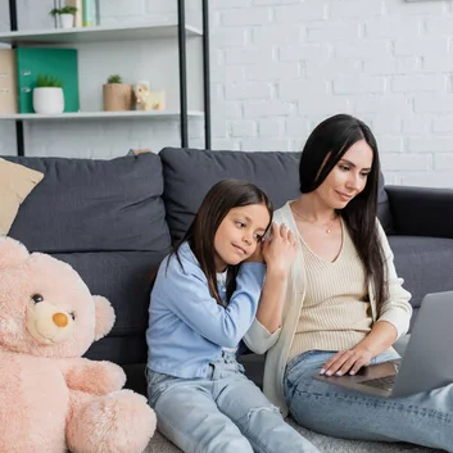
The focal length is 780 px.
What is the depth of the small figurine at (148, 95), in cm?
361.1
